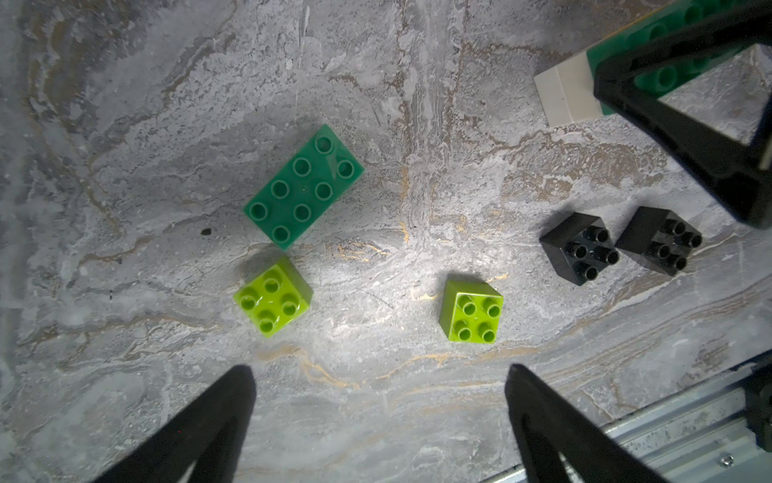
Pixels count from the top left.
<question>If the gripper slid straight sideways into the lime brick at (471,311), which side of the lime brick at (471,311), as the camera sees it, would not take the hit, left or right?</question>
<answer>Right</answer>
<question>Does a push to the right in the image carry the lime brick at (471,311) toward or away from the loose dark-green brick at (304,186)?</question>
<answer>Away from</answer>
